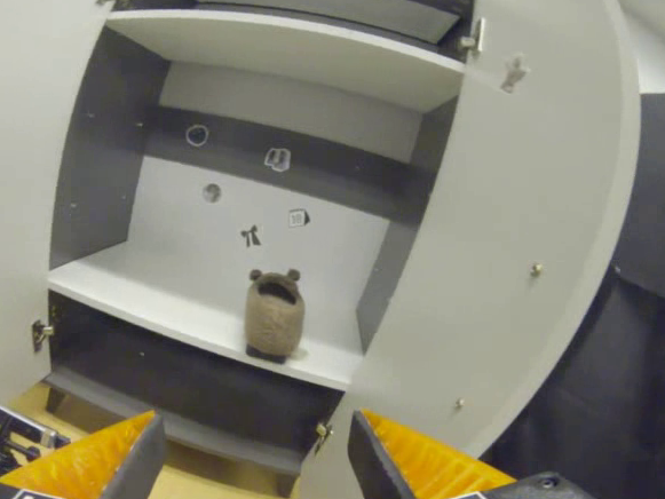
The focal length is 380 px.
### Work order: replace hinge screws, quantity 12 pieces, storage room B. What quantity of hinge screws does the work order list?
12 pieces

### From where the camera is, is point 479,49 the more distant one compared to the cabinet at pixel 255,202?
no

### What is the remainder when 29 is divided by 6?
The remainder is 5.

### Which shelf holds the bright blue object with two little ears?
It's brown, not blue.

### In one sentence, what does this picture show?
An open cabinet with a brown, eared, pouch-like object on its shelf and small stickers on the back, seen from above a gripper with two orange fingertips.

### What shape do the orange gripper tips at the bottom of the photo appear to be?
Pointed, roughly triangular wedges

